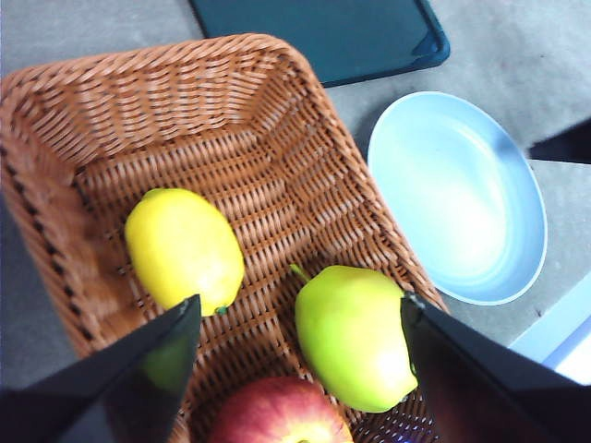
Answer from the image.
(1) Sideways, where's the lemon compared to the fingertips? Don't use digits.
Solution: Six centimetres left.
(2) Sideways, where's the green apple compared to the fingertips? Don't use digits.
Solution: Three centimetres right.
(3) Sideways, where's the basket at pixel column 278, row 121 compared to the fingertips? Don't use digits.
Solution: Two centimetres left.
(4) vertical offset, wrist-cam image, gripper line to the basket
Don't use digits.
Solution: Three centimetres up.
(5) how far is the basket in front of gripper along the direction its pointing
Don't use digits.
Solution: Twenty centimetres.
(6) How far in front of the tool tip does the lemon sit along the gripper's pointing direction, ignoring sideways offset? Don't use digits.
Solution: Eight centimetres.
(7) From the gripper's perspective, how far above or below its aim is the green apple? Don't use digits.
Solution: Seven centimetres down.
